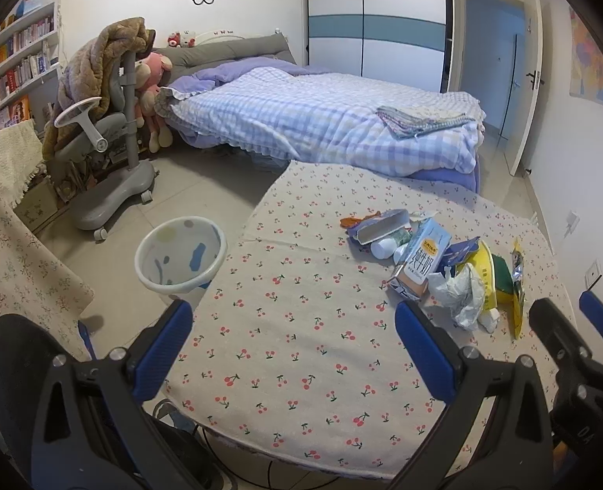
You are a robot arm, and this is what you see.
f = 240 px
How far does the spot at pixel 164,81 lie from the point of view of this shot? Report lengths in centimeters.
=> about 118.6 cm
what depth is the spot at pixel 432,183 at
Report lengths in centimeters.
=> about 52.1 cm
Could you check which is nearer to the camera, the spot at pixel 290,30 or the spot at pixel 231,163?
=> the spot at pixel 231,163
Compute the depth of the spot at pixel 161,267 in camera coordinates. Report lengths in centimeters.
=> about 46.6 cm
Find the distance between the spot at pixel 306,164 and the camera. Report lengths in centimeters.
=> about 61.2 cm
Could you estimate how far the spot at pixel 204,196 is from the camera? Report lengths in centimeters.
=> about 109.6 cm
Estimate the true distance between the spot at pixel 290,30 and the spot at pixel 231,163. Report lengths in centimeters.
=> about 208.7 cm
